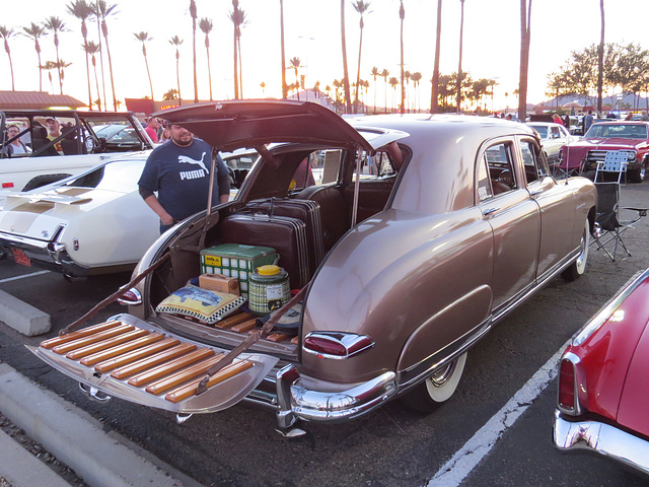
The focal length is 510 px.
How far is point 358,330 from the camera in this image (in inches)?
93.2

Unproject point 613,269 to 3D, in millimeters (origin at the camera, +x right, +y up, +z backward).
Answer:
(3342, -300, -5965)

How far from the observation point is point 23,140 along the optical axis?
905cm

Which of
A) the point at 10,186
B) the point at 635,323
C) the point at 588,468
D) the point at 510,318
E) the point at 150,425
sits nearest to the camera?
the point at 635,323

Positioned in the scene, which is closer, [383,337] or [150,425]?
[383,337]

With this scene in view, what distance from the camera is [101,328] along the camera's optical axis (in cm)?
309

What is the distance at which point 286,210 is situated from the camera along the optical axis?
3.56 m

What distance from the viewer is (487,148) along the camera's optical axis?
3.50m

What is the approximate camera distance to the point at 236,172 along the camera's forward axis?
20.5 feet

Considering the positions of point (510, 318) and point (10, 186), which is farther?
point (10, 186)

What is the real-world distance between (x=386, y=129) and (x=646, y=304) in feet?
6.01

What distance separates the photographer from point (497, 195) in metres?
3.56

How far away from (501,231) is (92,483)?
8.95 feet

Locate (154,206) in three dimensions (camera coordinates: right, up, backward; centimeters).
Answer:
(-147, 32, -447)

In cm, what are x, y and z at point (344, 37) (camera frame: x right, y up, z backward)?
(119, 1241, -3097)

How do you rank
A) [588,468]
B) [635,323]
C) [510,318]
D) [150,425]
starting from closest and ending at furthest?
[635,323]
[588,468]
[150,425]
[510,318]

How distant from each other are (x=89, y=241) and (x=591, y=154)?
12.1 meters

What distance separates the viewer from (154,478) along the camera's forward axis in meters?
2.50

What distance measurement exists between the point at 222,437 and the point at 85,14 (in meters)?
56.1

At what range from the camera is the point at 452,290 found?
2.81 m

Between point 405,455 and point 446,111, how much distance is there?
54382 millimetres

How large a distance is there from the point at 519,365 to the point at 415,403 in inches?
45.5
